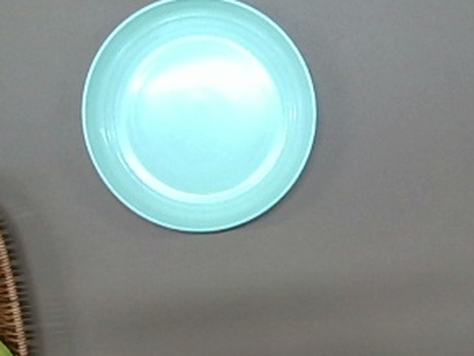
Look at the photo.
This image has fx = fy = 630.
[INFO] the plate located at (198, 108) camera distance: 54.6 centimeters.
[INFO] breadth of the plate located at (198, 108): 19.7 centimeters.
